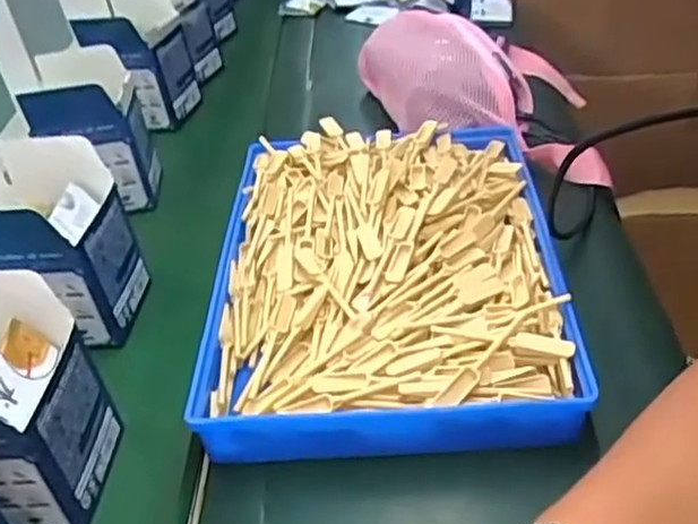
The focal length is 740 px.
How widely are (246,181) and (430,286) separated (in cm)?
19.2

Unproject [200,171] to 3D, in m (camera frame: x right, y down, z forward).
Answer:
(-0.154, -0.094, 0.788)

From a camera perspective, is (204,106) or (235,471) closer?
(235,471)

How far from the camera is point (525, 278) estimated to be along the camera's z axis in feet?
1.625

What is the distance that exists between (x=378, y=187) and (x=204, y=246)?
7.86 inches

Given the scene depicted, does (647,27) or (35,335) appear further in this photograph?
(647,27)

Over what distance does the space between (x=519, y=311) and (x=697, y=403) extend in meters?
0.136

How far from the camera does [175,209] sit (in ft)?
2.297

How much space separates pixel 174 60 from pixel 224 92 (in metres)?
0.105

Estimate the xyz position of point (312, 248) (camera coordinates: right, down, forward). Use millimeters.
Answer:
(-26, -9, 535)

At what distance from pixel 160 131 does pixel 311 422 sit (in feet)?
1.543

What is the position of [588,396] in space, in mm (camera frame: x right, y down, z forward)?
(132, 74, 398)

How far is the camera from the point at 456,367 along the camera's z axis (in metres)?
0.441

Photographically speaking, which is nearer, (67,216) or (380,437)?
(380,437)

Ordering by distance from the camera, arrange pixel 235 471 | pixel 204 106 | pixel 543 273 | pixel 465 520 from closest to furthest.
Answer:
pixel 465 520 < pixel 235 471 < pixel 543 273 < pixel 204 106

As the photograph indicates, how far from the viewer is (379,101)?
787mm

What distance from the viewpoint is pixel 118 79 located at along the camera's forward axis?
66.3cm

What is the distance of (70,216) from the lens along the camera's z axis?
518 mm

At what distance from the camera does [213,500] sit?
42.4cm

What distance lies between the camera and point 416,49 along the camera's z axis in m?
0.761

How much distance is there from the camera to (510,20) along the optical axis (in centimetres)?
95.9

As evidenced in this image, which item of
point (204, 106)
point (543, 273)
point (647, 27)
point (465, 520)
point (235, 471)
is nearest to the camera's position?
point (465, 520)

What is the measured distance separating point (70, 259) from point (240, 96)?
460 millimetres
